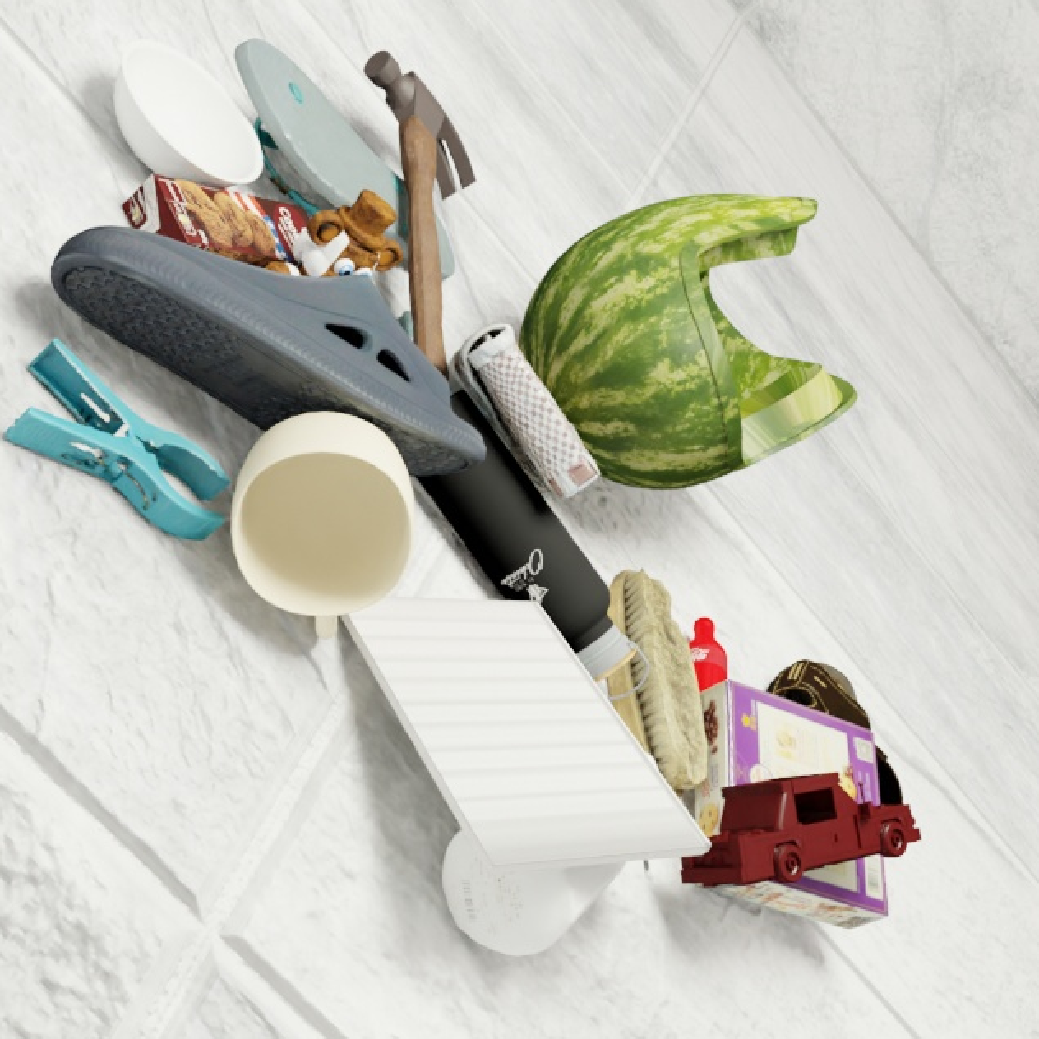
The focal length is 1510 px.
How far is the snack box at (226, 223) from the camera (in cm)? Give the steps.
Edge pixels: (125, 200), (295, 240)
Real span across the view ≈ 11.1 cm
Span in the image = √((295 − 125)² + (240 − 200)²) = 175 px
Depth = focal length × real span ÷ span in the image = 1510 × 11.1 ÷ 175 = 95.8 cm
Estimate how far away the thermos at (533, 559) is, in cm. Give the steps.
Edge pixels: (451, 401), (648, 678)
Real span across the view ≈ 22.7 cm
Span in the image = √((648 − 451)² + (678 − 401)²) = 340 px
Depth = focal length × real span ÷ span in the image = 1510 × 22.7 ÷ 340 = 100.8 cm
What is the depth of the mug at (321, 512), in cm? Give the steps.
Edge pixels: (321, 412), (321, 640)
Real span across the view ≈ 12.5 cm
Span in the image = 640 − 412 = 228 px
Depth = focal length × real span ÷ span in the image = 1510 × 12.5 ÷ 228 = 82.8 cm
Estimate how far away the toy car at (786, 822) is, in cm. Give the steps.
Edge pixels: (681, 860), (920, 834)
Real span across the view ≈ 15.6 cm
Span in the image = √((920 − 681)² + (860 − 834)²) = 240 px
Depth = focal length × real span ÷ span in the image = 1510 × 15.6 ÷ 240 = 98.2 cm
